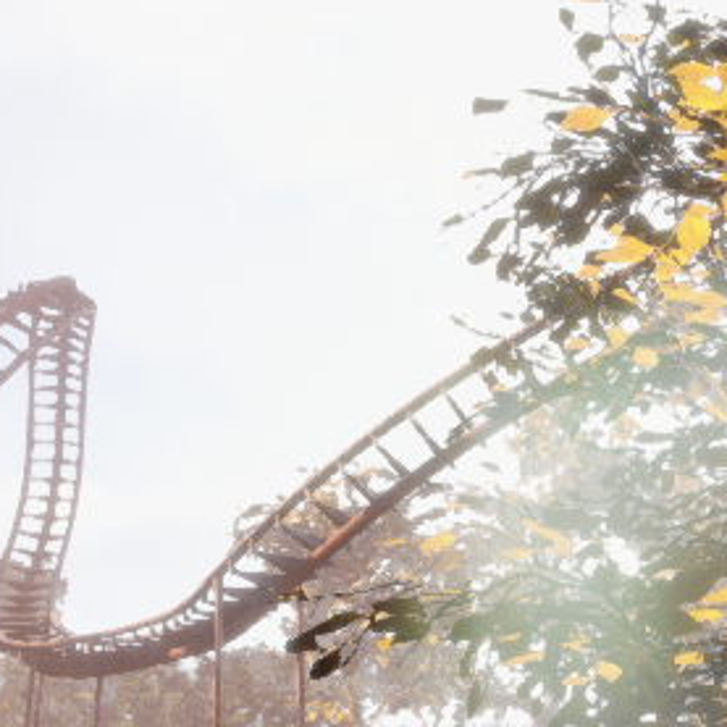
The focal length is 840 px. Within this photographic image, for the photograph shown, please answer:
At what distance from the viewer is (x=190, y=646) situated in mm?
24581

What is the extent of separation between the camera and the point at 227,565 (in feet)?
66.8

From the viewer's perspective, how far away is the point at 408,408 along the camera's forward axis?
61.0 ft

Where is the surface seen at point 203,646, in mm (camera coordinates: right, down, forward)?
(-4256, 7940, 23921)

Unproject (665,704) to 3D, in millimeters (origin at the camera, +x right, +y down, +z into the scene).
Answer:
(1442, 1621, 3763)

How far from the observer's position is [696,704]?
369 centimetres

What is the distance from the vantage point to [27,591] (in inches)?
1454

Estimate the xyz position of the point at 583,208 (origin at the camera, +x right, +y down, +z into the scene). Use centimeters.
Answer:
(124, -85, 453)

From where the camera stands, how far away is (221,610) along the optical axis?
20.3 m

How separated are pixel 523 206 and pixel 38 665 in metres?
29.2

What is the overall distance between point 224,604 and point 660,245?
1881 centimetres

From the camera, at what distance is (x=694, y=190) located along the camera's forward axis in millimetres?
3851

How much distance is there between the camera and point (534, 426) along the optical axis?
75955 mm

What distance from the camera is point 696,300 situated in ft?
14.1
